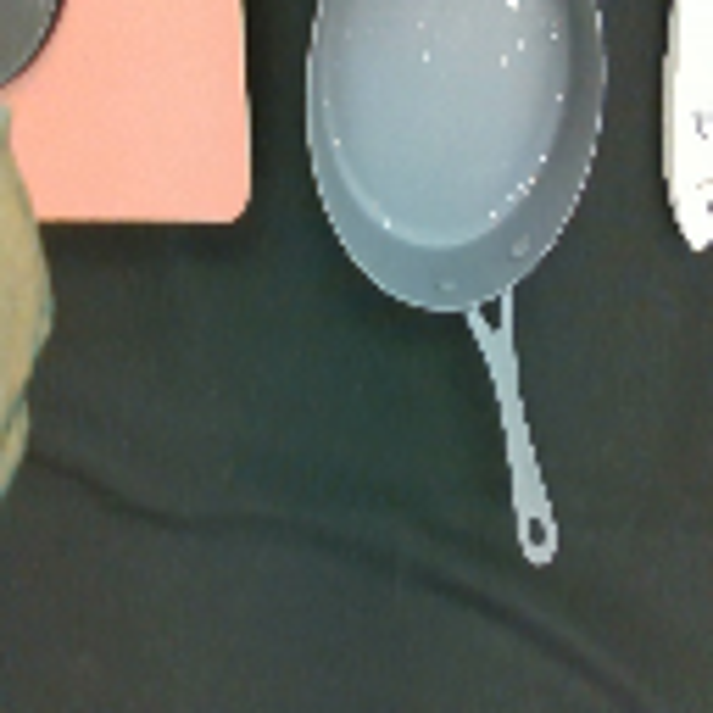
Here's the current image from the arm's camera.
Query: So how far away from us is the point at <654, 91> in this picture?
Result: Approximately 11.8 in
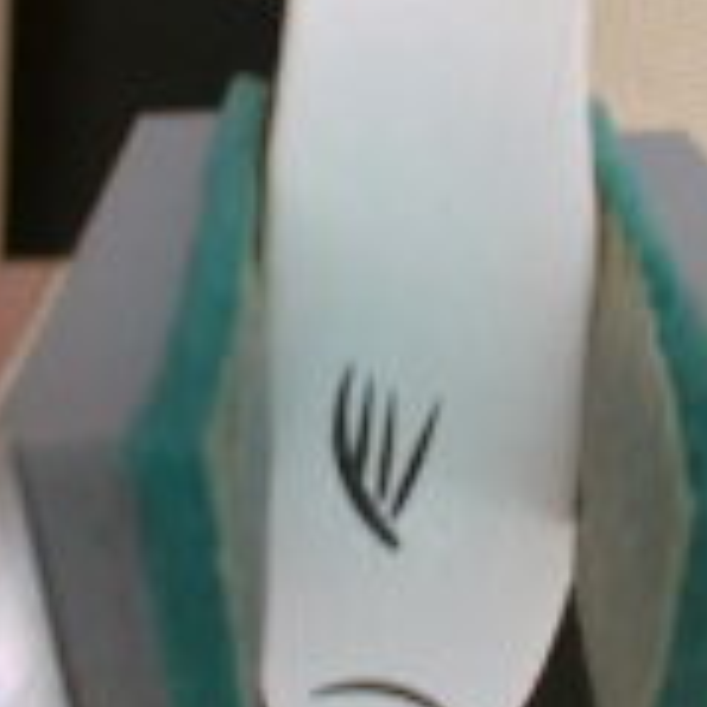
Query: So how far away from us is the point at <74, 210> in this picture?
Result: Approximately 7.7 in
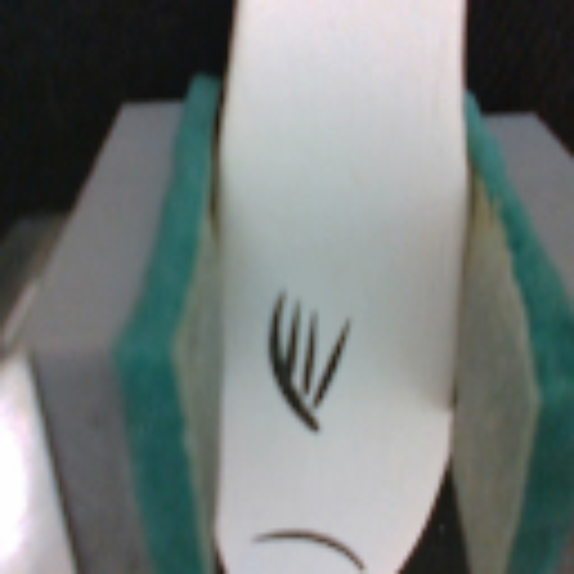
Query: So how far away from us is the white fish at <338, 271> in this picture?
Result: Approximately 2.6 in
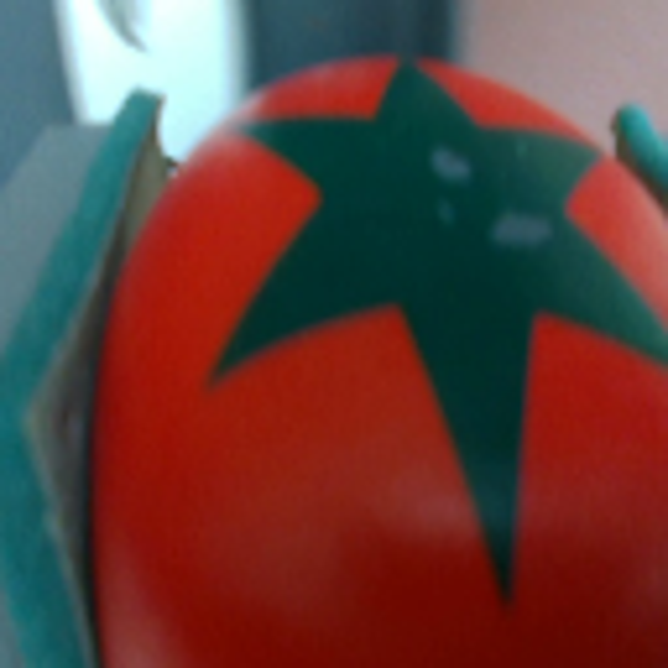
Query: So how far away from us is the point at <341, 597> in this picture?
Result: Approximately 1.8 in
